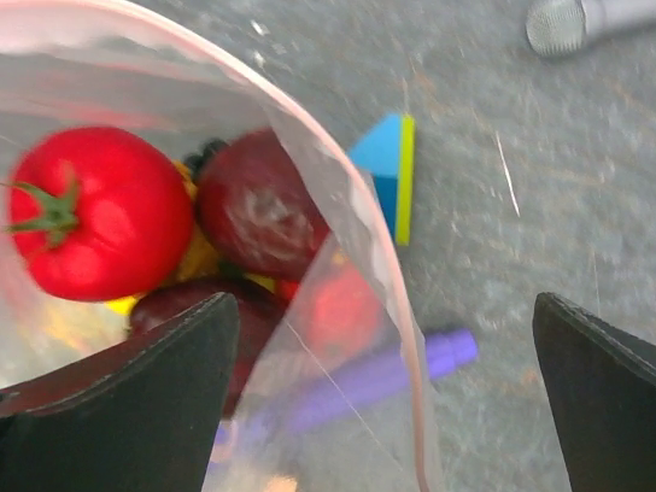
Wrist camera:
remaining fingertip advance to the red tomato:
60 millimeters
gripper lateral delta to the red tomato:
Left: 120 millimeters
